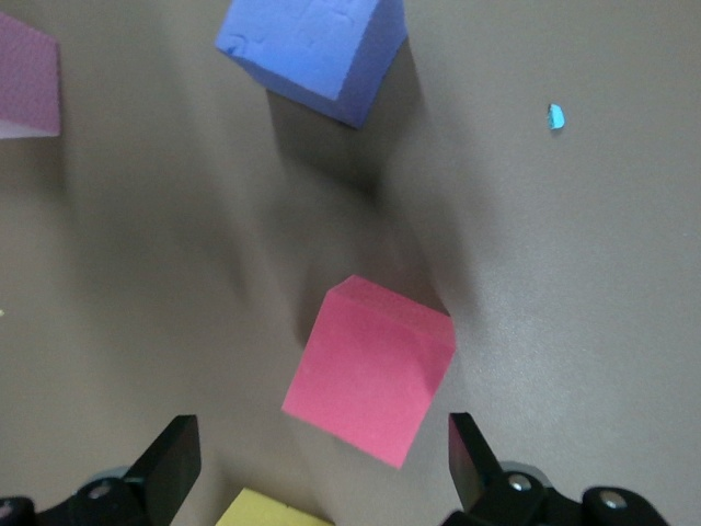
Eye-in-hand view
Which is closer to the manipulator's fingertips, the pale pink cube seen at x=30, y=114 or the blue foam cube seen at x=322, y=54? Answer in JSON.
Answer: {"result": "blue foam cube"}
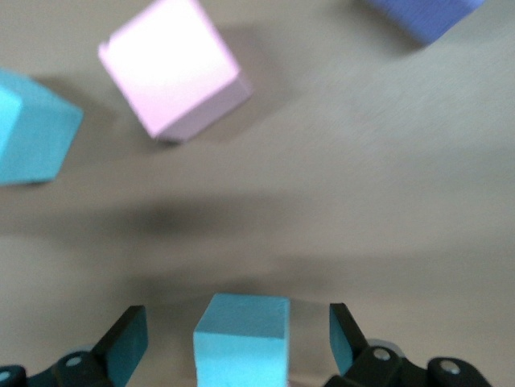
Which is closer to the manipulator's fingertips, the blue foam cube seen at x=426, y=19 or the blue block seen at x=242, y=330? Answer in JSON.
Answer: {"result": "blue block"}
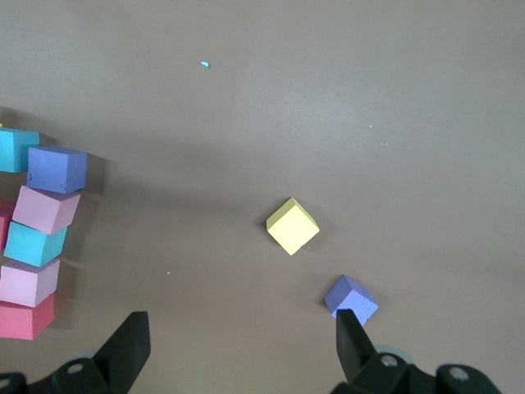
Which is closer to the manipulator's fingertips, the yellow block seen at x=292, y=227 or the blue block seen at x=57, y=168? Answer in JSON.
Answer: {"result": "yellow block"}
